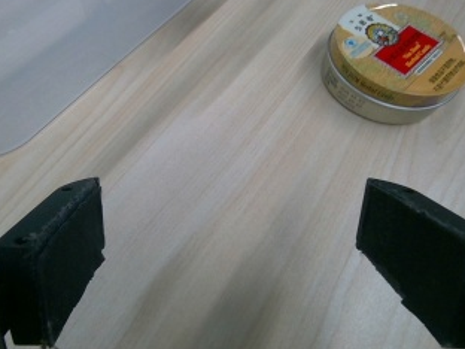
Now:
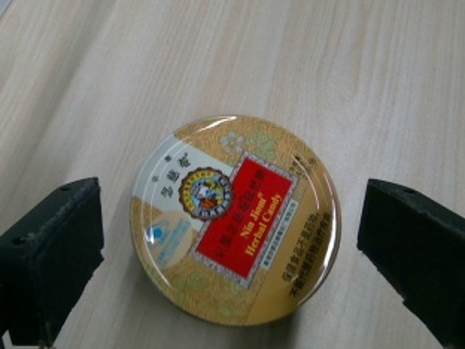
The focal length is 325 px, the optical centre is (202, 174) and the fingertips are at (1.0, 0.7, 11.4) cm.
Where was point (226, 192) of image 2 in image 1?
[395, 37]
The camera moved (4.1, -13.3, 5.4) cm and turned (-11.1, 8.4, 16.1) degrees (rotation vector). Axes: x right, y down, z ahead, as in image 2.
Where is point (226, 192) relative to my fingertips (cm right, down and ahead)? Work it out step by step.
In image 1: (395, 37)
Lens distortion: small
With the camera's turn undone = (395, 37) rotated by (11.1, -8.4, -16.1) degrees = (299, -78)
Shift in y = -78 − 192 = -270 px
Pixels from centre = -78 − 174 = -252 px
Depth = (focal length × move down − pixels from centre × move ahead) ÷ shift = (325 × (-13.3) − (-252) × 5.4) ÷ (-270) = (-4322.5 − (-1360.8)) ÷ (-270) = -2961.7 ÷ (-270) = 11.0 cm
Right of the camera = (x − centre x) × depth ÷ focal length = (226 − 202) × 11.0 ÷ 325 = 0.8 cm
Down from the camera = (y − centre y) × depth ÷ focal length = (192 − 174) × 11.0 ÷ 325 = 0.6 cm
From the fingertips = (right, down, depth) − fingertips = (0.8, 0.6, 11.0) − (1.0, 0.7, 11.4) = (-0.2, -0.1, -0.4) cm
Between the fingers? yes
